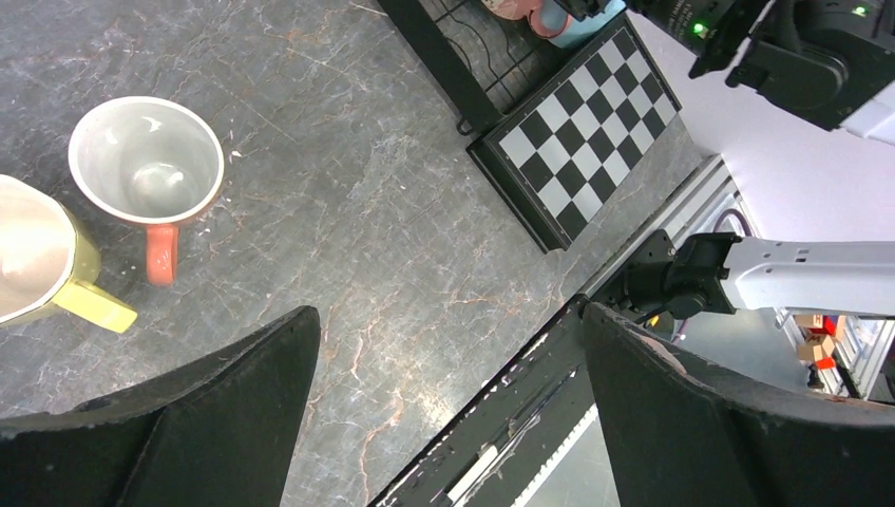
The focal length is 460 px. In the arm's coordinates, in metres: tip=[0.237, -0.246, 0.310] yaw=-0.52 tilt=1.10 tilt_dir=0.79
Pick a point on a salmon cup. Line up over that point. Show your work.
Salmon cup: at (147, 158)
Where the gripper would land: (303, 320)
Gap right in the image ≈ -0.127 m
Gap up in the image ≈ 0.125 m
Image right, in the arm's axes = (cos(yaw), sin(yaw)) = (cos(-0.52), sin(-0.52)) = (0.868, -0.497)
Image up, in the arm's axes = (-sin(yaw), cos(yaw)) = (0.497, 0.868)
Move = gap right * image right + gap up * image up = -0.127 * (0.868, -0.497) + 0.125 * (0.497, 0.868) = (-0.048, 0.172) m
Target = tip + move = (0.237, -0.246) + (-0.048, 0.172) = (0.189, -0.074) m
Length of the move = sqrt((-0.048)^2 + 0.172^2) = 0.179 m
Lined up before the move (within 0.02 m)? 0.179 >= 0.02, so no
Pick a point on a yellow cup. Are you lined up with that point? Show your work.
Yellow cup: at (33, 259)
Where the gripper would land: (303, 320)
Gap right in the image ≈ -0.192 m
Gap up in the image ≈ 0.045 m
Image right, in the arm's axes = (cos(yaw), sin(yaw)) = (cos(-0.52), sin(-0.52)) = (0.868, -0.497)
Image up, in the arm's axes = (-sin(yaw), cos(yaw)) = (0.497, 0.868)
Move = gap right * image right + gap up * image up = -0.192 * (0.868, -0.497) + 0.045 * (0.497, 0.868) = (-0.144, 0.134) m
Target = tip + move = (0.237, -0.246) + (-0.144, 0.134) = (0.093, -0.112) m
Length of the move = sqrt((-0.144)^2 + 0.134^2) = 0.197 m
Lined up (within 0.02 m)? 0.197 >= 0.02, so no
